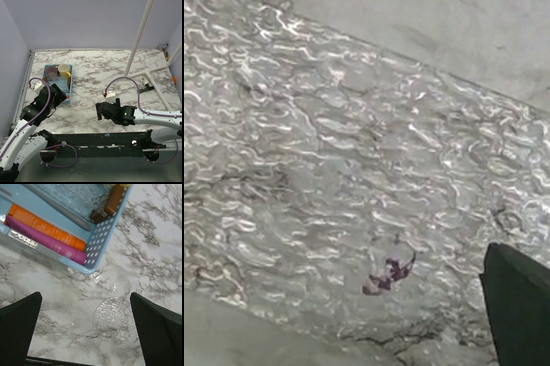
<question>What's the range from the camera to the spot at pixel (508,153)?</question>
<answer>approx. 242 mm</answer>
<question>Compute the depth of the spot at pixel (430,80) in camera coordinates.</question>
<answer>approx. 240 mm</answer>
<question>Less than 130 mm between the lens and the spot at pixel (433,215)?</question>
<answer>no</answer>
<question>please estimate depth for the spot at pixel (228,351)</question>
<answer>approx. 247 mm</answer>
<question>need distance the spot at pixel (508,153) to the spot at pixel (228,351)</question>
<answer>approx. 137 mm</answer>
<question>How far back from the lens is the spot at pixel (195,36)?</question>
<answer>approx. 238 mm</answer>
